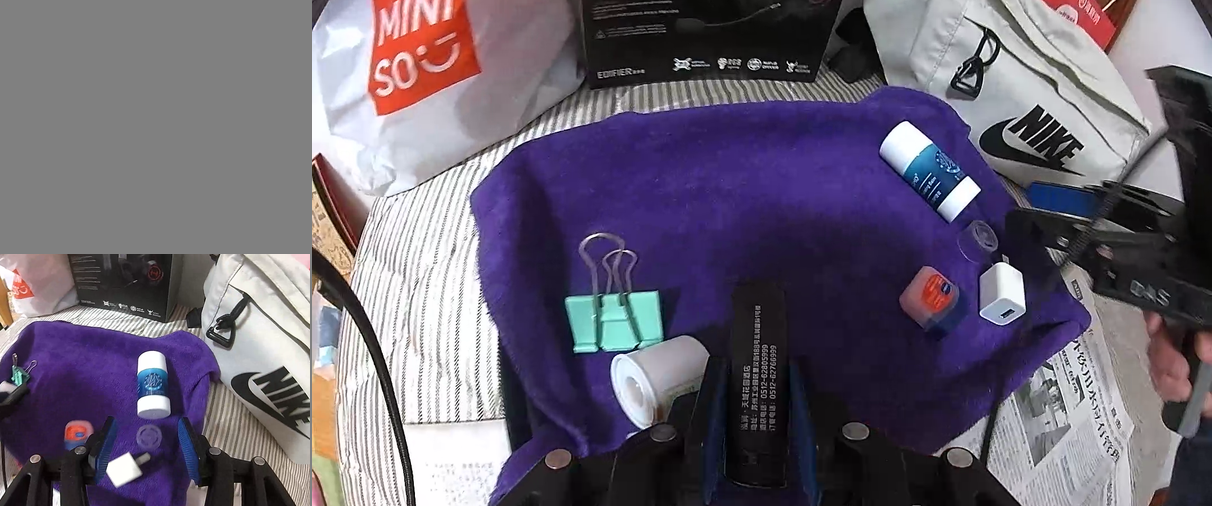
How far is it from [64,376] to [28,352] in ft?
0.383

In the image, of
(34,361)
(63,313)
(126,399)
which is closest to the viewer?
(126,399)

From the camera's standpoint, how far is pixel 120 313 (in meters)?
0.297

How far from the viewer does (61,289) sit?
257 millimetres

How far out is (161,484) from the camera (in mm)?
139

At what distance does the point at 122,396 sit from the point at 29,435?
148 mm

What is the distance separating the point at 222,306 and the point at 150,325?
155mm

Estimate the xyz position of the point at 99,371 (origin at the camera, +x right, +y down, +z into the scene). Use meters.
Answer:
(-0.079, -0.012, 0.212)

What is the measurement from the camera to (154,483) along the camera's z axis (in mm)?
140

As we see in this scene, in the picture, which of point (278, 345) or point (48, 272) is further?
point (48, 272)

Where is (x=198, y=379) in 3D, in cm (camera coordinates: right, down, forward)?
(5.1, 0.0, 17.9)

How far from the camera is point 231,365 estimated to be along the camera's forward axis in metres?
0.172

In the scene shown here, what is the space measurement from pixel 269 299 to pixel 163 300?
0.571 feet

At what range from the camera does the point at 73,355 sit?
0.742 feet

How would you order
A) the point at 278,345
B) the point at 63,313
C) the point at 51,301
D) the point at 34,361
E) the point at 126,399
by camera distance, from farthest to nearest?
the point at 63,313, the point at 51,301, the point at 34,361, the point at 126,399, the point at 278,345

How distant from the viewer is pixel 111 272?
0.220 meters

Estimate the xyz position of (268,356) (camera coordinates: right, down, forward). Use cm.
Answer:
(11.7, -2.4, 13.0)

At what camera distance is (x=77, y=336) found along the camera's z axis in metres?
0.224

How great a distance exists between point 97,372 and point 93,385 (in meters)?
0.022

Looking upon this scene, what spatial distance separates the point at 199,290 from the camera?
0.280 m

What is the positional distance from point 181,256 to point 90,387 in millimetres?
263

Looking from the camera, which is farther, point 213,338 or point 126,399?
point 126,399
